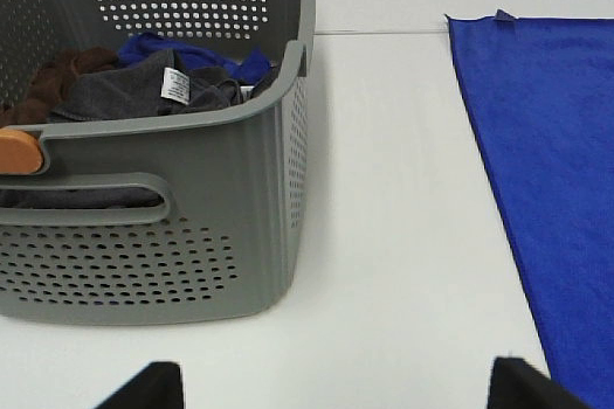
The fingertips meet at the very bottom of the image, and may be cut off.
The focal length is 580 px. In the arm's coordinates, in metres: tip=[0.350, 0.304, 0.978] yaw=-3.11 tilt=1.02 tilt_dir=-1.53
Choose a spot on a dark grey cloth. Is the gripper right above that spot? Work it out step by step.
Dark grey cloth: at (129, 92)
Going straight down, the gripper lands: below the image
Offset right in the image ≈ -0.168 m
Offset up in the image ≈ 0.355 m
Image right, in the arm's axes = (cos(yaw), sin(yaw)) = (cos(-3.11), sin(-3.11)) = (-1.000, -0.032)
Image up, in the arm's axes = (-sin(yaw), cos(yaw)) = (0.032, -1.000)
Move = offset right * image right + offset up * image up = -0.168 * (-1.000, -0.032) + 0.355 * (0.032, -1.000) = (0.179, -0.350) m
New position = tip + move = (0.350, 0.304) + (0.179, -0.350) = (0.529, -0.046) m
Distance to move = sqrt(0.179^2 + (-0.350)^2) = 0.393 m
Lined up (within 0.02 m)? 0.393 >= 0.02, so no
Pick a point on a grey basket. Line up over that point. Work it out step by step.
Grey basket: at (209, 254)
Going straight down, the gripper lands: below the image
Offset right in the image ≈ -0.074 m
Offset up in the image ≈ 0.167 m
Image right, in the arm's axes = (cos(yaw), sin(yaw)) = (cos(-3.11), sin(-3.11)) = (-1.000, -0.032)
Image up, in the arm's axes = (-sin(yaw), cos(yaw)) = (0.032, -1.000)
Move = offset right * image right + offset up * image up = -0.074 * (-1.000, -0.032) + 0.167 * (0.032, -1.000) = (0.079, -0.165) m
New position = tip + move = (0.350, 0.304) + (0.079, -0.165) = (0.429, 0.139) m
Distance to move = sqrt(0.079^2 + (-0.165)^2) = 0.183 m
Lined up before moving (within 0.02 m)? 0.183 >= 0.02, so no
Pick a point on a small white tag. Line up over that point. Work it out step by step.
Small white tag: at (176, 88)
Going straight down, the gripper lands: below the image
Offset right in the image ≈ -0.131 m
Offset up in the image ≈ 0.367 m
Image right, in the arm's axes = (cos(yaw), sin(yaw)) = (cos(-3.11), sin(-3.11)) = (-1.000, -0.032)
Image up, in the arm's axes = (-sin(yaw), cos(yaw)) = (0.032, -1.000)
Move = offset right * image right + offset up * image up = -0.131 * (-1.000, -0.032) + 0.367 * (0.032, -1.000) = (0.143, -0.363) m
New position = tip + move = (0.350, 0.304) + (0.143, -0.363) = (0.493, -0.059) m
Distance to move = sqrt(0.143^2 + (-0.363)^2) = 0.390 m
Lined up before moving (within 0.02 m)? 0.390 >= 0.02, so no
